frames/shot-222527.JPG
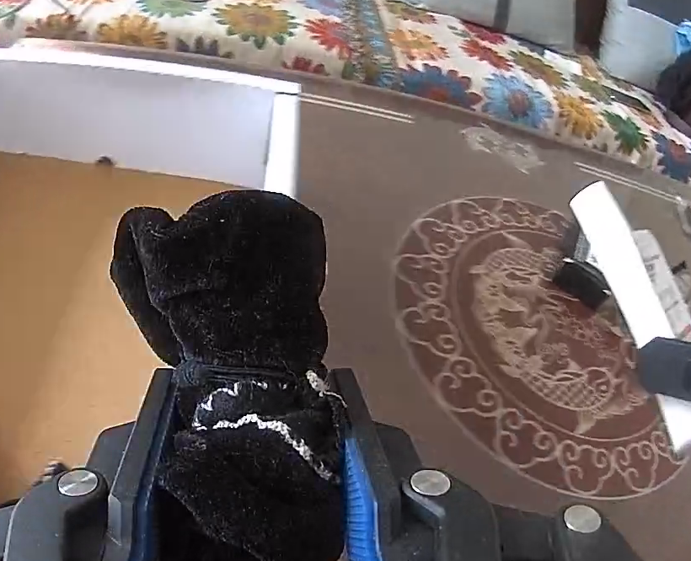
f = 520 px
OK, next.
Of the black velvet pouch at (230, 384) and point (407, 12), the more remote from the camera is point (407, 12).
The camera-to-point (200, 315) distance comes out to 10.7 centimetres.
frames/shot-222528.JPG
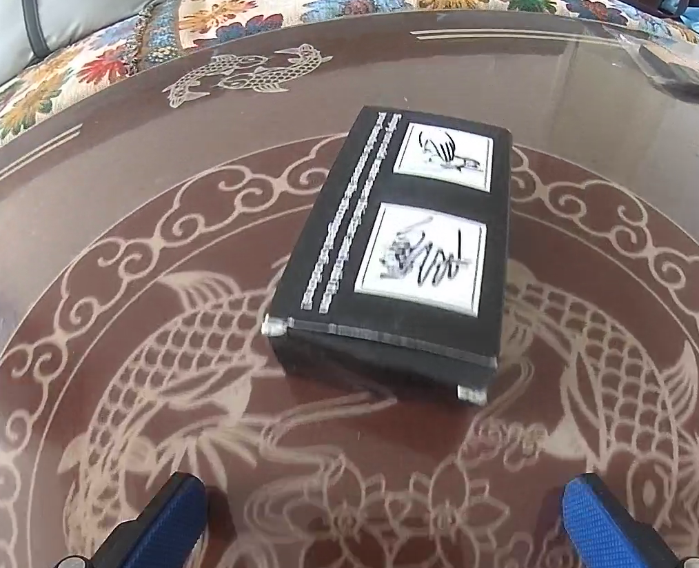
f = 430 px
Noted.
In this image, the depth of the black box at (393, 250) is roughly 11.0 centimetres.
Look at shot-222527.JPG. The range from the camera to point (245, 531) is 8.2 centimetres.
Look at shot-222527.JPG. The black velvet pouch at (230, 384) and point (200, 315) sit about 1.6 centimetres from each other.
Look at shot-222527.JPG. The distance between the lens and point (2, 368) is 27.1 centimetres.
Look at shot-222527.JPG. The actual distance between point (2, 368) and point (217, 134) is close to 24.7 centimetres.
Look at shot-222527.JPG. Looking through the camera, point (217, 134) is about 40.3 centimetres away.
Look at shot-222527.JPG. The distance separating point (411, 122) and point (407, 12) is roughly 70.8 centimetres.
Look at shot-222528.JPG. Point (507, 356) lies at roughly 12.7 centimetres from the camera.
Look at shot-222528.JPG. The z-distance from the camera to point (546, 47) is 28.2 centimetres.
